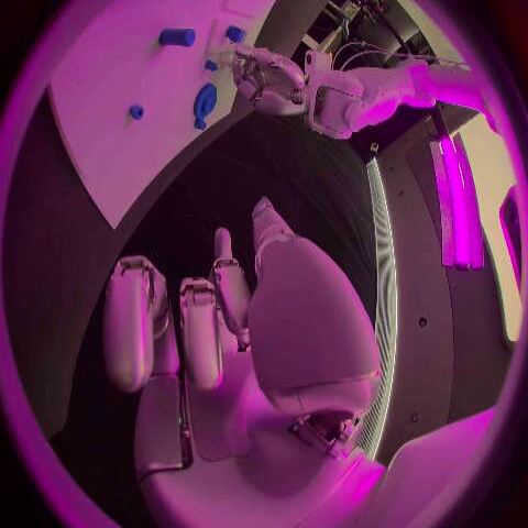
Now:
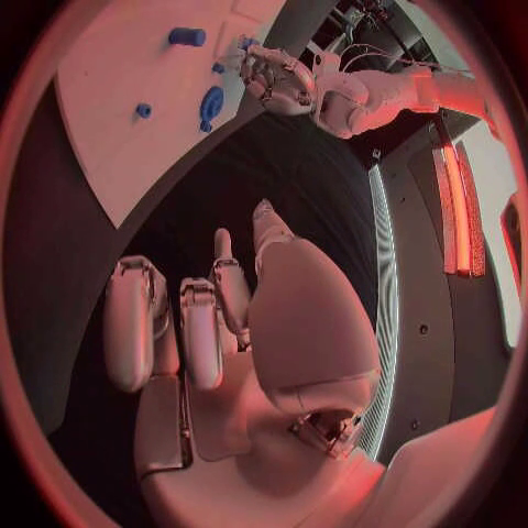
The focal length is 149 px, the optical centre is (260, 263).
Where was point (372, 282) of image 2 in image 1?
[371, 278]
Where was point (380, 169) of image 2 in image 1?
[378, 163]
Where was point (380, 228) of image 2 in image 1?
[378, 223]
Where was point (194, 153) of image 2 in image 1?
[189, 151]
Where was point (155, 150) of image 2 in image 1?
[150, 149]
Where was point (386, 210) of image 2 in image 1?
[385, 205]
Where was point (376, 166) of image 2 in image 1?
[374, 160]
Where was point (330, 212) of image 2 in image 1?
[328, 208]
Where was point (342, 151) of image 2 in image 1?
[340, 145]
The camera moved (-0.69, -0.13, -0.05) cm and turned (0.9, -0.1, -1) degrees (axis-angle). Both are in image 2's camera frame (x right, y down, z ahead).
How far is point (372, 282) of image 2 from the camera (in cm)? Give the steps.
Match in image 1: (371, 278)
Lens distortion: too large to triangulate
Estimated depth: about 123.9 cm
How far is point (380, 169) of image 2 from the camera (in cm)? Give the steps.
Match in image 1: (378, 163)
Lens distortion: too large to triangulate
Estimated depth: about 188.4 cm
